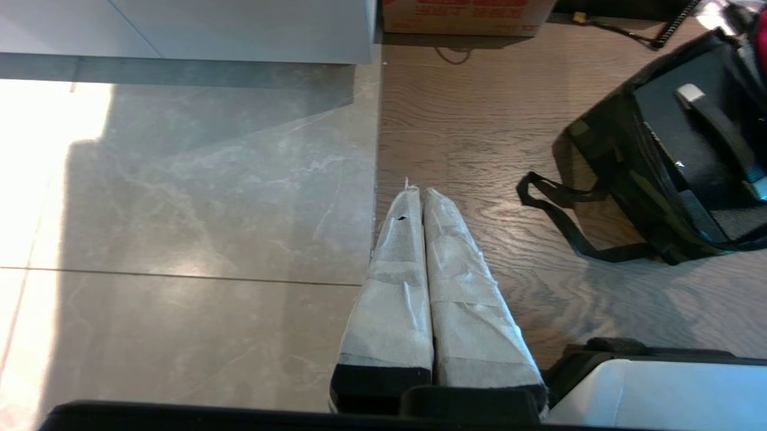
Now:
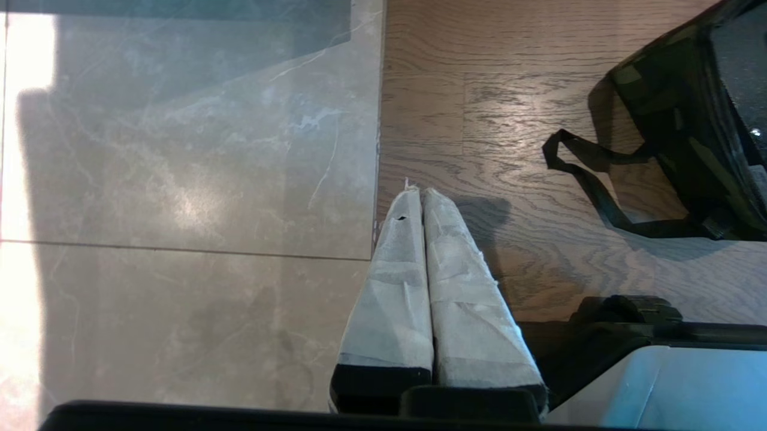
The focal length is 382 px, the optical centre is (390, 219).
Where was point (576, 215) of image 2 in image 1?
[549, 245]
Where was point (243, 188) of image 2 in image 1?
[256, 221]
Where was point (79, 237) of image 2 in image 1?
[102, 265]
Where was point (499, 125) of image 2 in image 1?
[478, 169]
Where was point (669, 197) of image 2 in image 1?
[628, 229]
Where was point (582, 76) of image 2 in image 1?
[543, 131]
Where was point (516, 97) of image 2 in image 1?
[491, 147]
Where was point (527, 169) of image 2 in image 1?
[504, 206]
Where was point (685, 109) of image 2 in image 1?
[624, 148]
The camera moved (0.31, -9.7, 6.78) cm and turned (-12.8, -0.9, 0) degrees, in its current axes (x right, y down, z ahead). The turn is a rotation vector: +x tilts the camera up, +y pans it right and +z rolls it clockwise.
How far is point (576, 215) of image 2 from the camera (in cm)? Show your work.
In image 1: (549, 245)
Lens distortion: small
With the camera's turn undone = (549, 245) rotated by (12.8, 0.9, 0) degrees = (558, 159)
Disparity in y = 159 - 215 = -56 px
Pixels from centre = 159 - 219 = -60 px
Depth = (focal length · move down - pixels from centre · move ahead) / disparity = (382 · (-9.7) - (-60) · 6.78) / (-56) = (-3705.4 - (-406.8)) / (-56) = -3298.6 / (-56) = 58.9 cm
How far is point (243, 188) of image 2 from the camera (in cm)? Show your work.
In image 1: (256, 221)
Lens distortion: small
With the camera's turn undone = (256, 221) rotated by (12.8, 0.9, 0) degrees = (260, 135)
Disparity in y = 135 - 188 = -53 px
Pixels from centre = 135 - 219 = -84 px
Depth = (focal length · move down - pixels from centre · move ahead) / disparity = (382 · (-9.7) - (-84) · 6.78) / (-53) = (-3705.4 - (-569.52)) / (-53) = -3135.88 / (-53) = 59.2 cm
